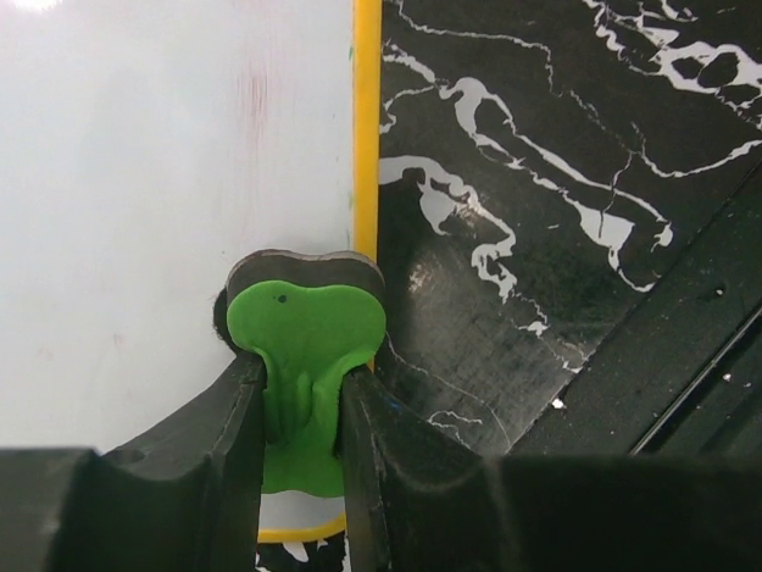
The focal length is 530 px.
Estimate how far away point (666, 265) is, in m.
0.19
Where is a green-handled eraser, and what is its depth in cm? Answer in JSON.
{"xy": [305, 316], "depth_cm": 11.8}
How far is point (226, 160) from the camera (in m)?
0.13
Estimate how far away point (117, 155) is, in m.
0.14
